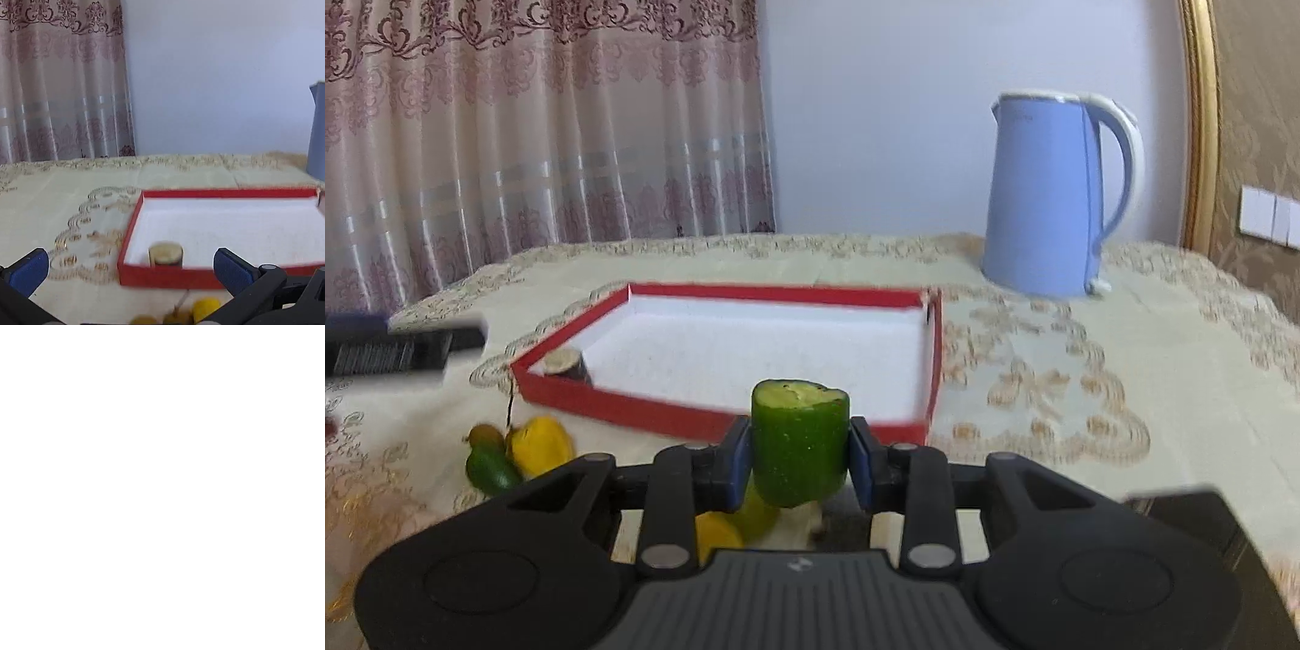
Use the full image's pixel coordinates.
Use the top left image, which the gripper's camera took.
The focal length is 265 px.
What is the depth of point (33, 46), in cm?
89.7
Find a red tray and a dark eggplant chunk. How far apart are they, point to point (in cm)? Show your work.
Red tray: at (199, 277), depth ~ 24.2 cm
Dark eggplant chunk: at (166, 254), depth ~ 26.2 cm
Offset in the image plane ~ 3.7 cm
Depth offset = 26.2 - 24.2 = 2.0 cm
Distance = sqrt(offset in the image plane**2 + depth offset**2) = sqrt(3.7**2 + 2.0**2) = 4.2 cm
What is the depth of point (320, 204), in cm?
36.8
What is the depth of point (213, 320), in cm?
6.3
